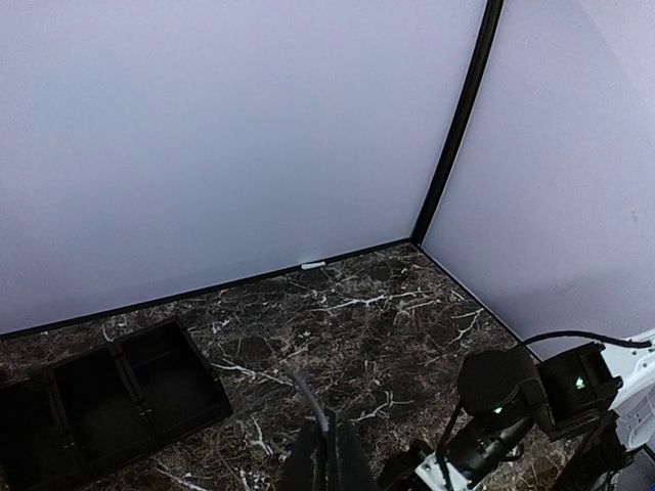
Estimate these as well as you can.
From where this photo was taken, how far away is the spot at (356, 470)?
65 millimetres.
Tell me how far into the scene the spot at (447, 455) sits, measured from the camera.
284 millimetres.
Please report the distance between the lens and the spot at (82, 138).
428 millimetres.
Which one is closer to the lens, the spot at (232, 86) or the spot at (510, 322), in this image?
The spot at (232, 86).
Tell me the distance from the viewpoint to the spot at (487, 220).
851 millimetres.
